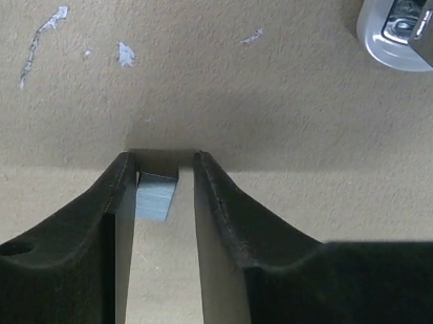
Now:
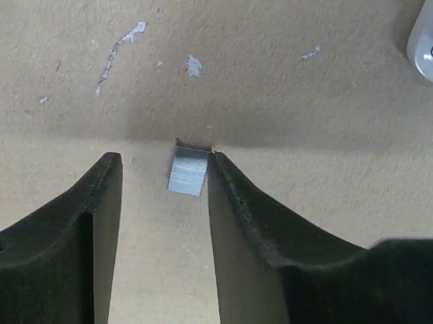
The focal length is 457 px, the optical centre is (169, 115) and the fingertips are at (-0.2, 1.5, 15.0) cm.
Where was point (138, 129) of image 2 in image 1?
[71, 126]
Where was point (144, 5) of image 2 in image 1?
out of view
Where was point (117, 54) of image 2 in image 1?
[39, 43]
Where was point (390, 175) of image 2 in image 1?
[345, 165]
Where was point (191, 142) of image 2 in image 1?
[129, 138]
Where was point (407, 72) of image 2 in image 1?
[358, 55]
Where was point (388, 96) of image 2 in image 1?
[339, 82]
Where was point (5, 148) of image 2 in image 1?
out of view
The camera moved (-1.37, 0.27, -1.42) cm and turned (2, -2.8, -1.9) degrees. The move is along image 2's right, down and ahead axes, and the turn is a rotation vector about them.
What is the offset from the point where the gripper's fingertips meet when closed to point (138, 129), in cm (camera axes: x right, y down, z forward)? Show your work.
Match in image 1: (71, 126)
Lens distortion: small
With the camera's turn undone = (71, 126) rotated by (-2, 2.8, 1.9) degrees = (93, 139)
Parallax in x = 93 - 138 = -45 px
Pixels from centre = 93 - 169 = -76 px
Depth = (focal length * move right - pixels from centre * move ahead) / parallax = (457 * (-1.37) - (-76) * (-1.42)) / (-45) = (-626.09 - 107.92) / (-45) = -734.01 / (-45) = 16.3 cm
Right of the camera = (x - centre x) * depth / focal length = (138 - 169) * 16.3 / 457 = -1.1 cm
Down from the camera = (y - centre y) * depth / focal length = (129 - 115) * 16.3 / 457 = 0.5 cm
Offset = (right, down, depth) - fingertips = (-1.1, 0.5, 16.3) - (-0.2, 1.5, 15.0) = (-0.9, -1.0, 1.3) cm
Between the fingers? no
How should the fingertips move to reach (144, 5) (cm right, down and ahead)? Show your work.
Match in image 1: out of view, so can't triangulate
Depth ≈ 13.9 cm
Right of the camera = (x - centre x) * depth / focal length = (144 - 169) * 13.9 / 457 = -0.8 cm
Down from the camera = (y - centre y) * depth / focal length = (5 - 115) * 13.9 / 457 = -3.3 cm
Offset = (right, down, depth) - fingertips = (-0.8, -3.3, 13.9) - (-0.2, 1.5, 15.0) = (-0.6, -4.8, -1.1) cm
Between the fingers? no
